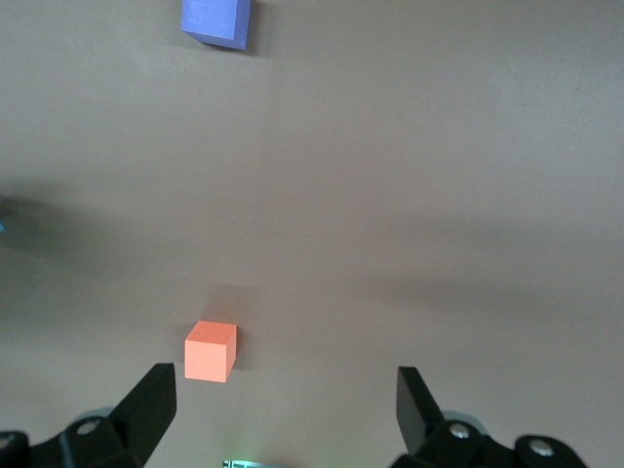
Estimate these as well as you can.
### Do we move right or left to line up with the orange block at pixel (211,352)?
Left, no doubt.

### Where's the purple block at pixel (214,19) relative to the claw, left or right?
The purple block at pixel (214,19)? left.

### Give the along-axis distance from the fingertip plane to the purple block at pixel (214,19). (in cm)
Around 28.1 centimeters forward.

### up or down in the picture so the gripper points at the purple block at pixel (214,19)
Camera frame says up.

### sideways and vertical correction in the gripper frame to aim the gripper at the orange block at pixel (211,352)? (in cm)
Go 13.2 centimeters left and 14.8 centimeters down.

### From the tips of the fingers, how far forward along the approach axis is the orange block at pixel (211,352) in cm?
35.6 centimeters.

